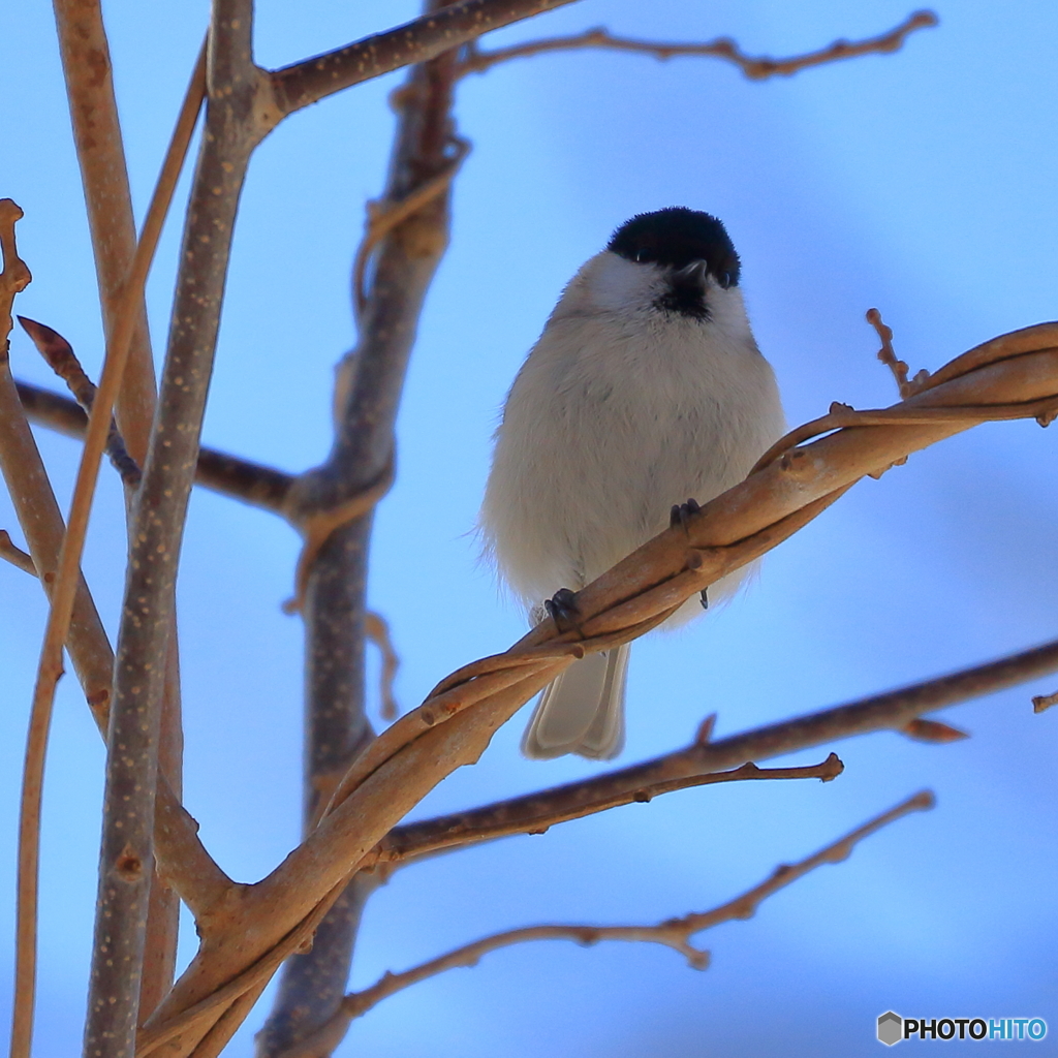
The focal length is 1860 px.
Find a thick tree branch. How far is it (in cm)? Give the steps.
Position in the image: (353, 500)
Edges: (287, 1049), (428, 4)
Span in pixels = sqrt((428 - 287)^2 + (1049 - 4)^2) = 1054 px
Physical span ≈ 25.9 cm
Depth = focal length * physical span / span in pixels = 1860 * 25.9 / 1054 = 45.7 cm
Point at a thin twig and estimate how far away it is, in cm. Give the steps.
Position in the image: (701, 49)
Edges: (459, 61), (937, 19)
Span in pixels = sqrt((937 - 459)^2 + (61 - 19)^2) = 480 px
Physical span ≈ 11.8 cm
Depth = focal length * physical span / span in pixels = 1860 * 11.8 / 480 = 45.7 cm
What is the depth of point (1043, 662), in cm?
34.9
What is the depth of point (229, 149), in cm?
28.3
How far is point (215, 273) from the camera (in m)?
0.28
